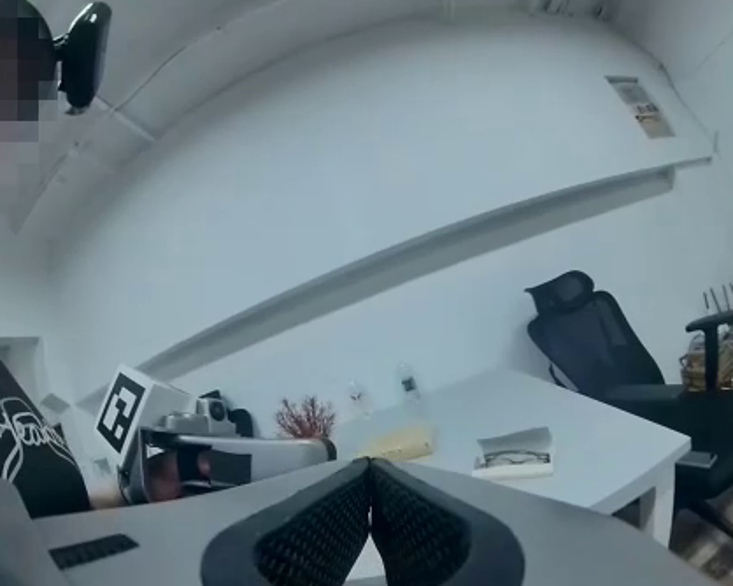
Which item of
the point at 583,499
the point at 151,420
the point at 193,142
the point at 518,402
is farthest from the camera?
the point at 193,142

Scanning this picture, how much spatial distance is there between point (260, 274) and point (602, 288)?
6.078ft

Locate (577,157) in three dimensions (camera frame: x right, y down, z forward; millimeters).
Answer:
(1132, -783, 1164)

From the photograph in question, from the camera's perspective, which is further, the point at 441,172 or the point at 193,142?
the point at 193,142

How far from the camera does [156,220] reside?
4.866 ft

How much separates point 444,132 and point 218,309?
1510 millimetres

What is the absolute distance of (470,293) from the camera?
1.29 meters

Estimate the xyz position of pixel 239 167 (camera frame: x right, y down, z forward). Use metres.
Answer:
(-0.733, -0.745, 1.430)

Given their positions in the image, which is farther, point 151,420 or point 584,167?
point 584,167

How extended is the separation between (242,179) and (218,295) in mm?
667

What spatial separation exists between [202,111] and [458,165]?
1.75 metres

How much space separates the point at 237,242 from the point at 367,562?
1449mm

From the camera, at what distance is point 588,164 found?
1149mm

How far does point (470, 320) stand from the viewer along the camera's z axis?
1.27 m

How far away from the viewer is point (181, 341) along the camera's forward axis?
4.391ft

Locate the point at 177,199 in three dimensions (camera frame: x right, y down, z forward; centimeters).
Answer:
(-118.5, -62.6, 147.5)

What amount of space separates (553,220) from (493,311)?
635 mm

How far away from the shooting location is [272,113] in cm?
145.7

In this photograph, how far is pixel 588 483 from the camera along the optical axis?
27.4cm

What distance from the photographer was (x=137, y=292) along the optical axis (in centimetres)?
143.9

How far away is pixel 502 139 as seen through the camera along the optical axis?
4.065 ft

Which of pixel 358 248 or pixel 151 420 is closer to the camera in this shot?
pixel 151 420

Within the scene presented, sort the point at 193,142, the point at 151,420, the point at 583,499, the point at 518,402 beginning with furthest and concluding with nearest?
the point at 193,142 > the point at 518,402 > the point at 583,499 > the point at 151,420
